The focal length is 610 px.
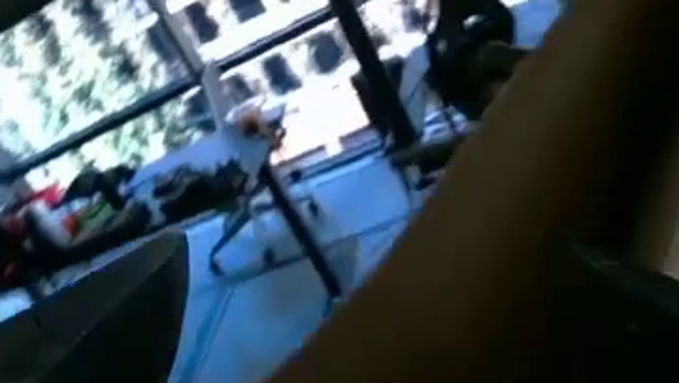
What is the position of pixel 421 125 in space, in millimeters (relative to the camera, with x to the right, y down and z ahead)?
(152, -125, 1150)

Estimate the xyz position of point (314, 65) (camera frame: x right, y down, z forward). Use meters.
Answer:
(-0.154, -0.746, 3.550)

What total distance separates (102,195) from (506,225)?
261.6 centimetres

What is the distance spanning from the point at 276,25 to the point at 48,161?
1.76m

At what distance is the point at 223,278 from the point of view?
336.0 cm

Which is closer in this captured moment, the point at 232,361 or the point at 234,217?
the point at 232,361

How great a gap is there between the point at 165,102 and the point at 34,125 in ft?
2.87

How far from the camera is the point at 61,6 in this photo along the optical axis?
333.1 centimetres

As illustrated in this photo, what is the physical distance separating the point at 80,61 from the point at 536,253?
12.529ft

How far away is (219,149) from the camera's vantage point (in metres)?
2.30

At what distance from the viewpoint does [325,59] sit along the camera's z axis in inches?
139.09

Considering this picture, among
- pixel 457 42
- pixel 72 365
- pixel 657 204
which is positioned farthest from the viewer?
pixel 457 42

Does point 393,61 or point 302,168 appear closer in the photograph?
point 393,61

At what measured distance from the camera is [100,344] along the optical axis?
72 mm

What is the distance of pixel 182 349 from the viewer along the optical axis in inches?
116.34

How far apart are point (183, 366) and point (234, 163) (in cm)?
119.6

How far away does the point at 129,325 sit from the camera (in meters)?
0.08

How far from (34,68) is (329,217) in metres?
2.00

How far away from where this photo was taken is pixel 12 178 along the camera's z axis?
3.91 metres

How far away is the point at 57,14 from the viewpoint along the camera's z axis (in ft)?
11.00

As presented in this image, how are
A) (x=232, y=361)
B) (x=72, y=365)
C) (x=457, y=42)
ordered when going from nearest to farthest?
(x=72, y=365) < (x=457, y=42) < (x=232, y=361)

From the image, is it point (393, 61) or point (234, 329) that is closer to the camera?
point (393, 61)

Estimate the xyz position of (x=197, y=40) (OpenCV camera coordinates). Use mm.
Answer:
(-831, -878, 3460)
